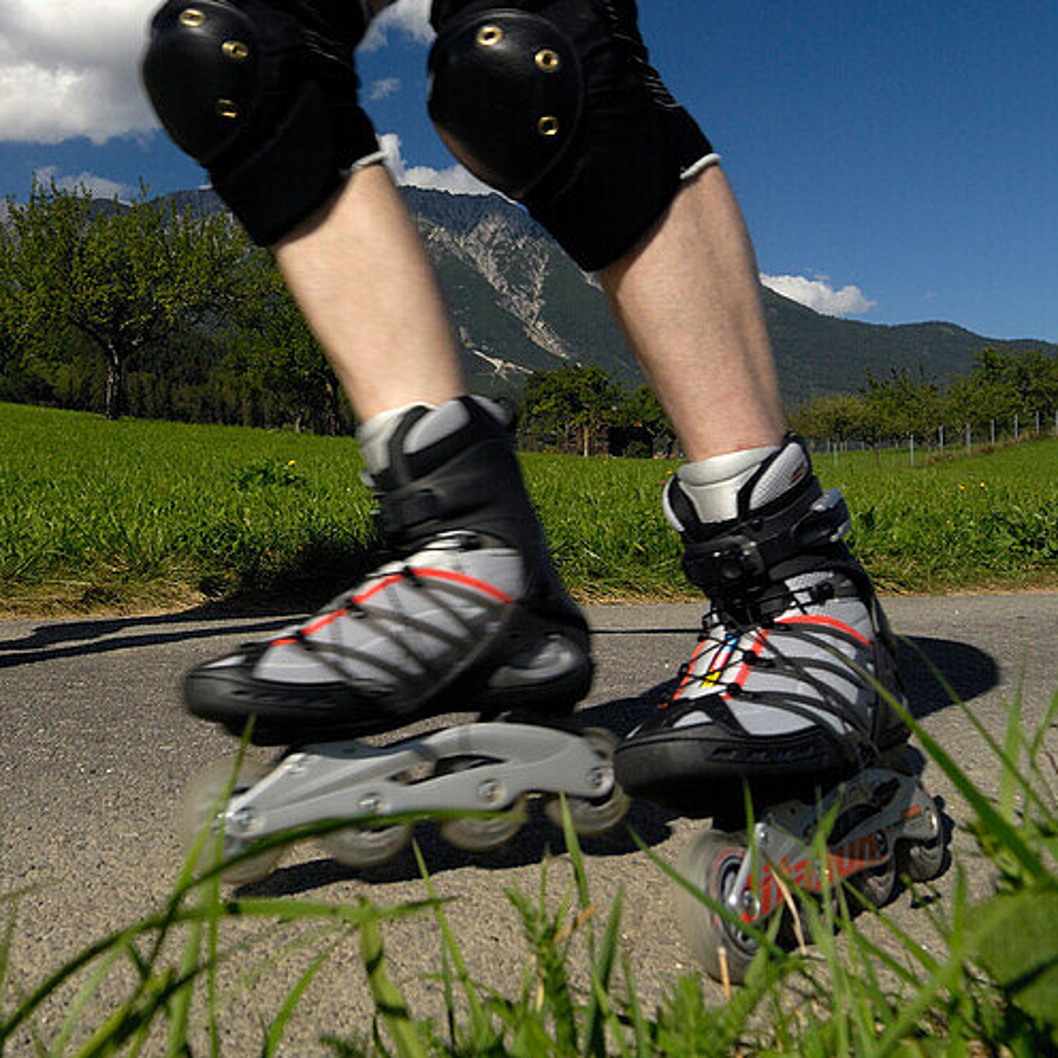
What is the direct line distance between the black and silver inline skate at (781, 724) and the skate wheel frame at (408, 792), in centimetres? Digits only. 23.9
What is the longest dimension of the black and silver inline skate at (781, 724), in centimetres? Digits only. 31.1
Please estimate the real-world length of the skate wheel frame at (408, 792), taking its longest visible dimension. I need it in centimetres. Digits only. 27.0
